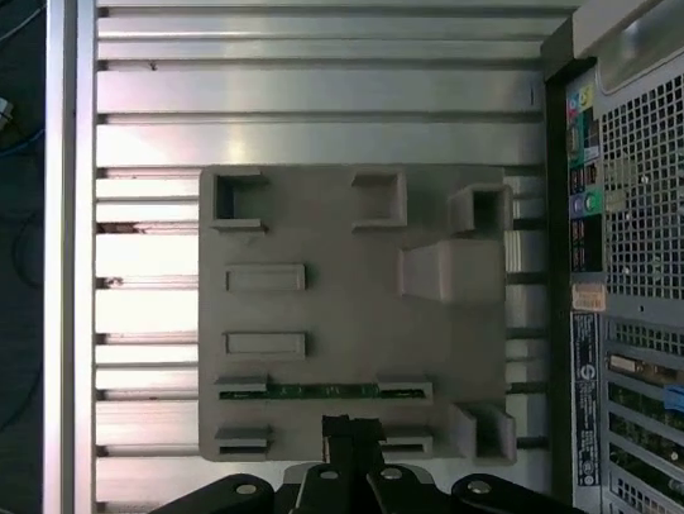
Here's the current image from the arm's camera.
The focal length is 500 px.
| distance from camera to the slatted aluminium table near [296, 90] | 361 mm. |
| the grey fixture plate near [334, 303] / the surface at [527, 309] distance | 141 mm. |
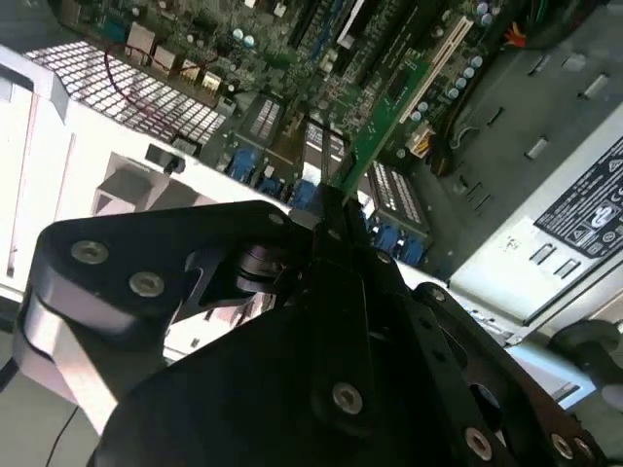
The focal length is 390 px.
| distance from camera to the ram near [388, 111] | 161 mm. |
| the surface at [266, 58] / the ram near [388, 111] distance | 182 mm. |
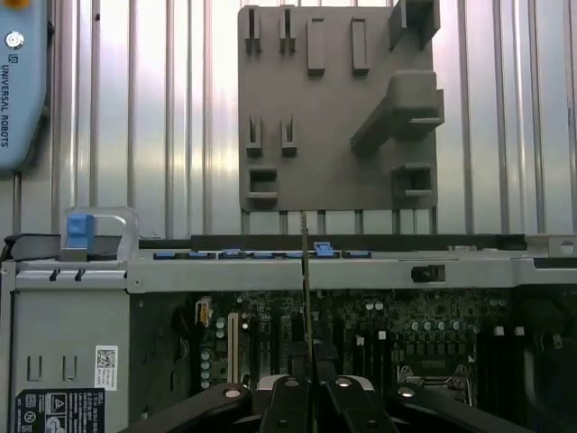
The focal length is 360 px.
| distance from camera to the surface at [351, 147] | 372 mm. |
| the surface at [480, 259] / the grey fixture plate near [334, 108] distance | 227 mm. |
